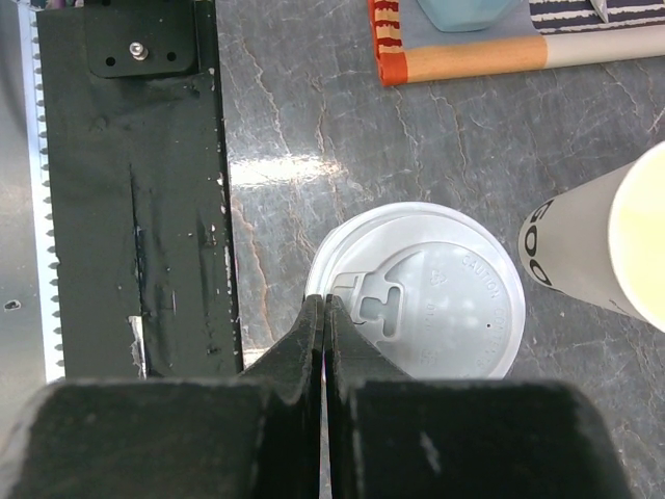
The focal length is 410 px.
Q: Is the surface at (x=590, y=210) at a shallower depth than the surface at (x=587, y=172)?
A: yes
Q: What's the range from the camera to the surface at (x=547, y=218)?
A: 9.2 inches
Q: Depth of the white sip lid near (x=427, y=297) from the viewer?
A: 6.2 inches
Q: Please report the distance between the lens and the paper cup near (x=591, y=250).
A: 7.1 inches
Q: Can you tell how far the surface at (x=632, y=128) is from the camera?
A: 10.9 inches
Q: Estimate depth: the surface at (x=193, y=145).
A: 10.7 inches
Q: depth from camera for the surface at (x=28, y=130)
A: 10.7 inches
